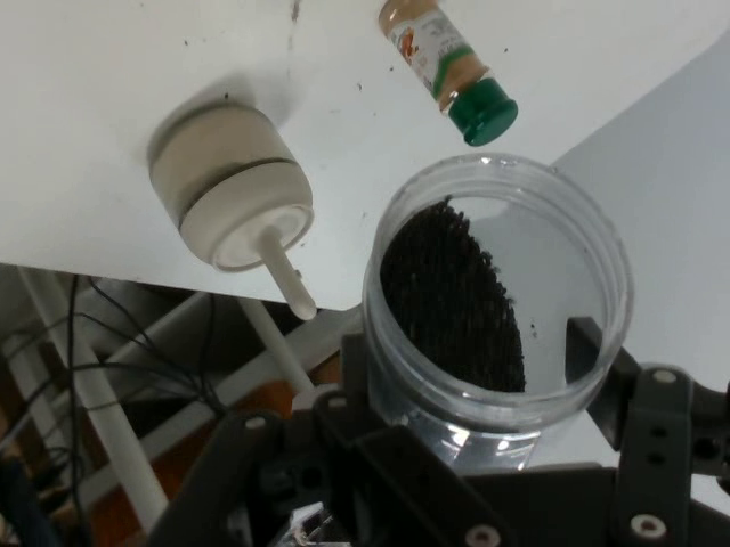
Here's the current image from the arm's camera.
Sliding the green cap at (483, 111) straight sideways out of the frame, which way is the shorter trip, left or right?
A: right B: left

A

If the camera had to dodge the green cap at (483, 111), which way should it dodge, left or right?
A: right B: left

B

